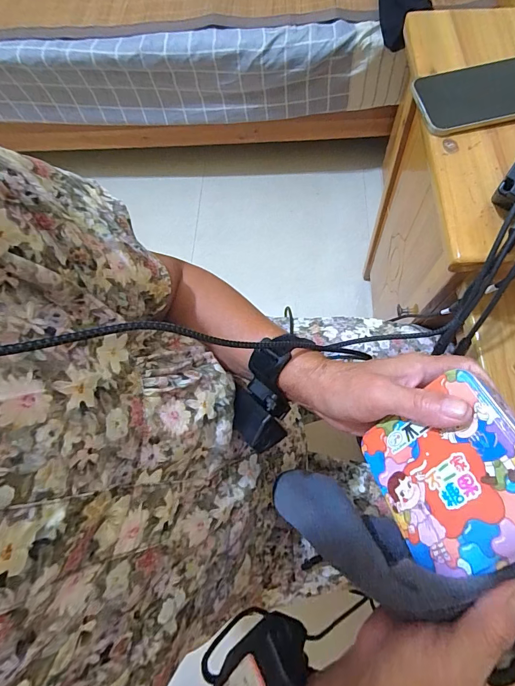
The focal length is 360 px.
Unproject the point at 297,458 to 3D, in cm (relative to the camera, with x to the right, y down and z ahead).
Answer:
(6.1, 13.1, 47.8)

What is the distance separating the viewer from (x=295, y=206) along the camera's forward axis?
3.878 ft

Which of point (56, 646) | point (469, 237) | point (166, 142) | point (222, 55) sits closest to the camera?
point (56, 646)

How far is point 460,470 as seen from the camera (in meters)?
0.227

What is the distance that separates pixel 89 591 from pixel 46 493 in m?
0.078

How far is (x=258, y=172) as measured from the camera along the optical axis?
1.199 meters

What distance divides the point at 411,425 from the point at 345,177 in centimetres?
112.2

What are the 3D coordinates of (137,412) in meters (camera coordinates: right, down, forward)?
(-0.075, 0.039, 0.274)

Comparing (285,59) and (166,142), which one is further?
(166,142)

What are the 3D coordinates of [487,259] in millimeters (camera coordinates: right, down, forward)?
(200, -73, 267)

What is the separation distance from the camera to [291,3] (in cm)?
76.3

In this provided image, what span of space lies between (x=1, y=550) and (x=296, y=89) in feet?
3.381

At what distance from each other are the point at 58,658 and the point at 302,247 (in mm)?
1085

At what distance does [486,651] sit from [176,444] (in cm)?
21.8

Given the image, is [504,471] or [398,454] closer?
[504,471]

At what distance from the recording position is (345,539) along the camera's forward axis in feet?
0.985

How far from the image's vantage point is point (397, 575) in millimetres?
234

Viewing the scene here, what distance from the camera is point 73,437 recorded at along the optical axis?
0.232m

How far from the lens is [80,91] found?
36.13 inches

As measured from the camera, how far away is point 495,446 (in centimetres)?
21.1

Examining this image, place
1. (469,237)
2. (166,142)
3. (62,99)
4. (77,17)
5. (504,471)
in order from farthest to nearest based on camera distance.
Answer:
1. (166,142)
2. (62,99)
3. (77,17)
4. (469,237)
5. (504,471)

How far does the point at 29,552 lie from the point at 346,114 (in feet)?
3.692

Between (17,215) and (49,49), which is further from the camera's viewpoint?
(49,49)
